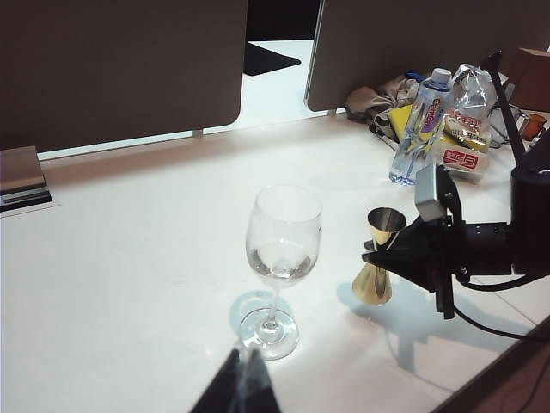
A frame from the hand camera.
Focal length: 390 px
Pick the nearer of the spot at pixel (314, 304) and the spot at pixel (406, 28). Measured from the camera, the closer of the spot at pixel (314, 304) and the spot at pixel (406, 28) is the spot at pixel (314, 304).
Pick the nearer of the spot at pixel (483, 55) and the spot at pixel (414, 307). Measured from the camera, the closer of the spot at pixel (483, 55) and the spot at pixel (414, 307) is the spot at pixel (414, 307).
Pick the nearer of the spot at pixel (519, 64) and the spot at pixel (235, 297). Measured from the camera, the closer of the spot at pixel (519, 64) and the spot at pixel (235, 297) is the spot at pixel (235, 297).
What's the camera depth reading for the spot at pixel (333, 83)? Along the camera's viewing axis, the spot at pixel (333, 83) is 102.2 centimeters out.
